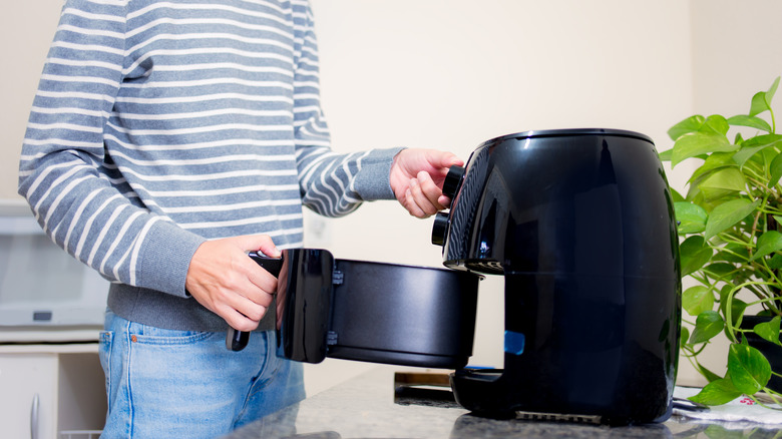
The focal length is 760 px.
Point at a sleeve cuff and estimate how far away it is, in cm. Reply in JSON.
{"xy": [166, 258], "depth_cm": 87.1}
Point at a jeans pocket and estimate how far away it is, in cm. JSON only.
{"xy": [165, 336], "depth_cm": 99.5}
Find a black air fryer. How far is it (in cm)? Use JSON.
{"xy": [547, 266], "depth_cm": 71.2}
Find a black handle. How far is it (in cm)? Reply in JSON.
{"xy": [274, 271], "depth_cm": 81.7}
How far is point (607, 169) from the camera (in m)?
0.725
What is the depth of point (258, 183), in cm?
109.7
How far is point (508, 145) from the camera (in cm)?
75.1
